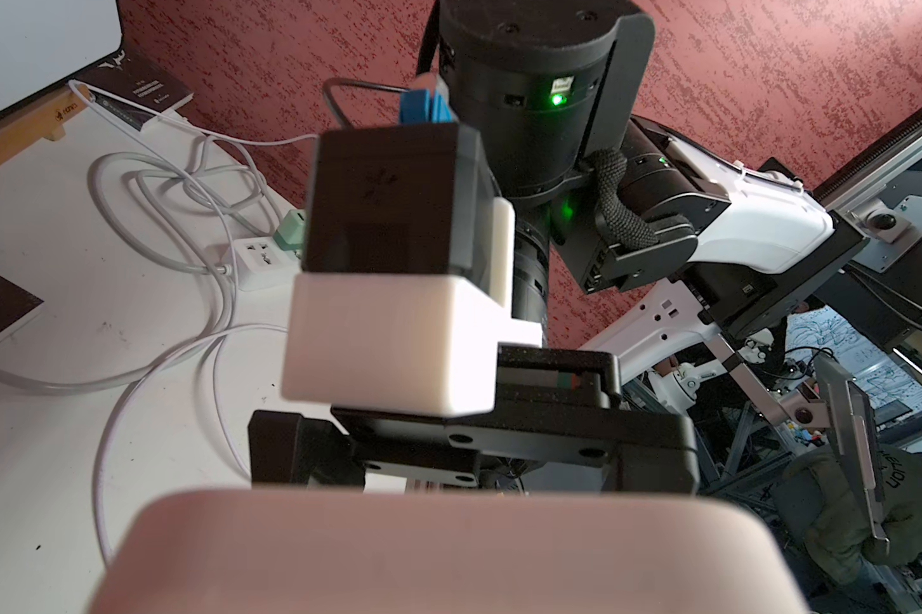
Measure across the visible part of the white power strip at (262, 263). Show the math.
Physical size ≈ 5.8 cm
Edge pixels: (256, 237), (268, 286)
Apparent size = √((268 − 256)² + (286 − 237)²) = 50 px
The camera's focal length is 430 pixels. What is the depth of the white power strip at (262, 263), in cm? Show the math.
Distance from the camera = focal length × physical size ÷ apparent size = 430 × 5.8 ÷ 50 = 49.9 cm
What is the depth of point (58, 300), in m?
0.353
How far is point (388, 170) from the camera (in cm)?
7.6
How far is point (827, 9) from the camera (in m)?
0.558
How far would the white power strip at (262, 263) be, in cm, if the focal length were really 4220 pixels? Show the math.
Distance from the camera = focal length × physical size ÷ apparent size = 4220 × 5.8 ÷ 50 = 489.5 cm
